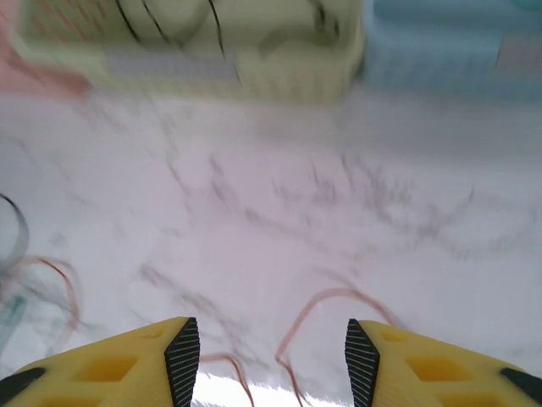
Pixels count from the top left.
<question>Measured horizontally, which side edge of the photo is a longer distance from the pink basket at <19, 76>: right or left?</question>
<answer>right</answer>
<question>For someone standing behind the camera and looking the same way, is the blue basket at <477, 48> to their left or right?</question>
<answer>right</answer>
